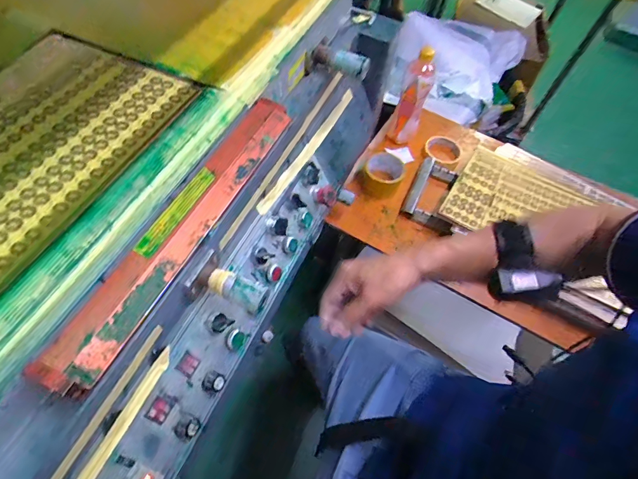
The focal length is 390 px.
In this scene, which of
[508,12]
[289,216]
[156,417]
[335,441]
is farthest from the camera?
[508,12]

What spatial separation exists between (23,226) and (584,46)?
174.2 centimetres

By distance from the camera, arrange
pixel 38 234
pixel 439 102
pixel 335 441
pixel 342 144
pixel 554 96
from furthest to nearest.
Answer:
1. pixel 554 96
2. pixel 439 102
3. pixel 342 144
4. pixel 335 441
5. pixel 38 234

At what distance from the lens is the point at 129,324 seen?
0.353 m

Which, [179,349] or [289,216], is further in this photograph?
[289,216]

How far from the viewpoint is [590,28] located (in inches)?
51.18

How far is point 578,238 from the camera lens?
0.412m

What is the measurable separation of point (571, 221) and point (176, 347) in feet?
1.552

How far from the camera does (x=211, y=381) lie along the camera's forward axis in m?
0.508

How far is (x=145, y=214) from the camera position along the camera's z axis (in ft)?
1.335

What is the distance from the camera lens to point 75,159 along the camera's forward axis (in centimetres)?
43.2

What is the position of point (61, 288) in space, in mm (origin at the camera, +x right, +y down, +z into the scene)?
(-232, 44, 352)

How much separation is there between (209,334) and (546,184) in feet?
2.420

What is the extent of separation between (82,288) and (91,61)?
335 mm

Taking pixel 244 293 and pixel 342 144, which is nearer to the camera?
pixel 244 293

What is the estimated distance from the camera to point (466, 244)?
43.3cm

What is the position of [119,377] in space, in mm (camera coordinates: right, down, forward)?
(-211, 145, 412)

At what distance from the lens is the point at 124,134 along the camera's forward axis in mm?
457

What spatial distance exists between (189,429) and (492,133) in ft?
3.353

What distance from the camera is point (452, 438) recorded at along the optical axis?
1.490ft

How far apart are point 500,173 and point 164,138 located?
0.690 m

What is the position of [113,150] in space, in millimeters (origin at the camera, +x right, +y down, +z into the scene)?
(-233, -101, 443)

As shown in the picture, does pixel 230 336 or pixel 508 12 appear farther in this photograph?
pixel 508 12
